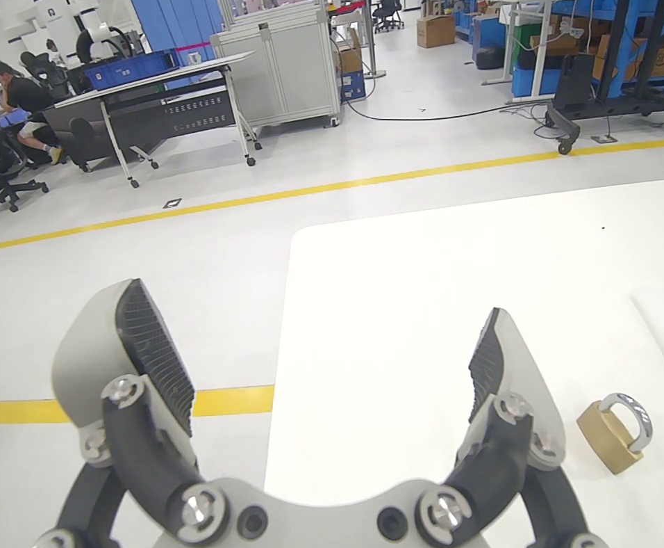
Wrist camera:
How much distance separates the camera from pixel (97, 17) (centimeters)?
270.0
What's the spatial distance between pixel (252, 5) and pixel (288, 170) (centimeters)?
145.1
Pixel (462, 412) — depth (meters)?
0.276
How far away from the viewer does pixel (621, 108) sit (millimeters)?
1945
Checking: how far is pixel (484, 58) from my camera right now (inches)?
141.5
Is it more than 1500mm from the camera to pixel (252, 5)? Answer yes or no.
Yes.
